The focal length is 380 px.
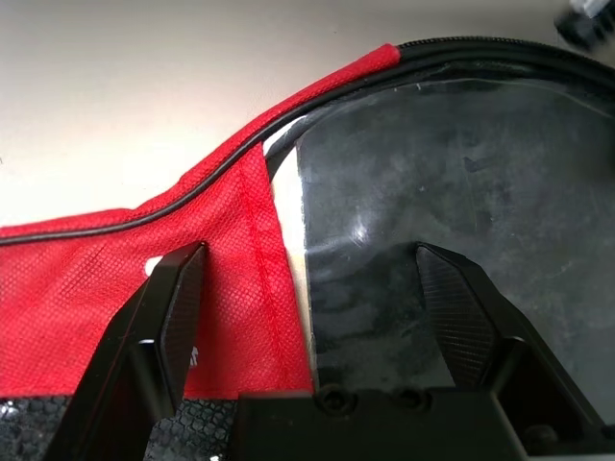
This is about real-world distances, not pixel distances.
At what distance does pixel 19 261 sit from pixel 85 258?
2.5 cm

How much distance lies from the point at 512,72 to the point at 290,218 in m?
0.102

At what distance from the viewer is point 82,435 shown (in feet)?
0.199

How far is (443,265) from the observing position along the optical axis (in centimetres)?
11.6

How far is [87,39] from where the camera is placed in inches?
5.50

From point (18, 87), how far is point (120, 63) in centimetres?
3.9

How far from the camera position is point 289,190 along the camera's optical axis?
14.1 cm

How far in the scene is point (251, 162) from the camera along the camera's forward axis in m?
0.135

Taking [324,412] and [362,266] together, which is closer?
[324,412]

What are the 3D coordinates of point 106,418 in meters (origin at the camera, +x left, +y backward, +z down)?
(0.035, -0.066, 0.033)

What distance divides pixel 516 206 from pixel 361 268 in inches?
2.59

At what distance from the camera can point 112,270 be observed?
0.134m

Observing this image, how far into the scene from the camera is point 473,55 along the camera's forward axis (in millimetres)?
141

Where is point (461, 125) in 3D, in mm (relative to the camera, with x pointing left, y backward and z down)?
(-61, -144, -40)

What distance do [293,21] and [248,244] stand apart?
85 mm

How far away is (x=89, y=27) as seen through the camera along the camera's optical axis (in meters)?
0.140

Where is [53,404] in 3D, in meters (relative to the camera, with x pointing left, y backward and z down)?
(0.088, -0.133, 0.062)

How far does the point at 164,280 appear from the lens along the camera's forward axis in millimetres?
100

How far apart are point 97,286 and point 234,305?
49mm

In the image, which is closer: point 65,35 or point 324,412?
point 324,412

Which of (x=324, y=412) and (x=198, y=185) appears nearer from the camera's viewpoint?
(x=324, y=412)
